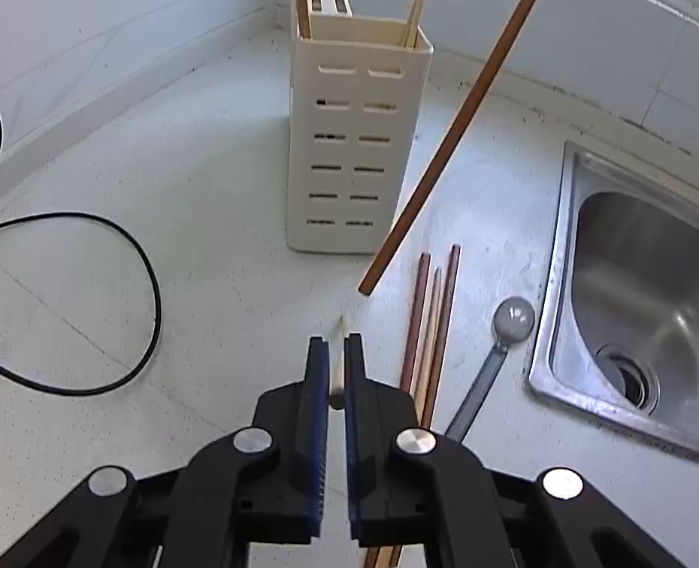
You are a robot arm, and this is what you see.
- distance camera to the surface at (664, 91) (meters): 0.481
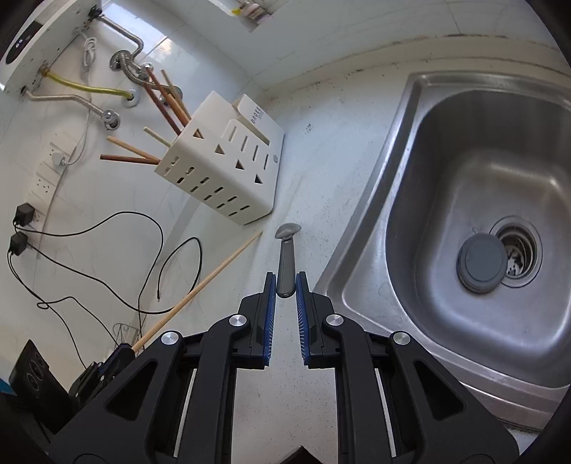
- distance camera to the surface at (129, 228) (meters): 0.485
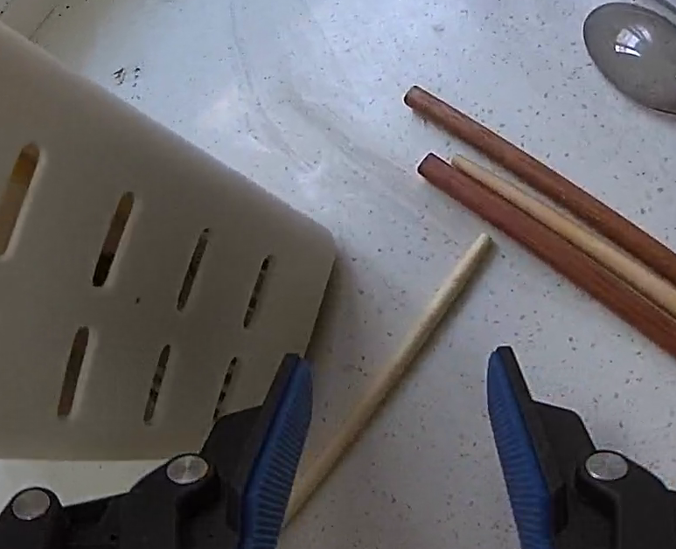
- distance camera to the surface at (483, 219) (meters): 0.152
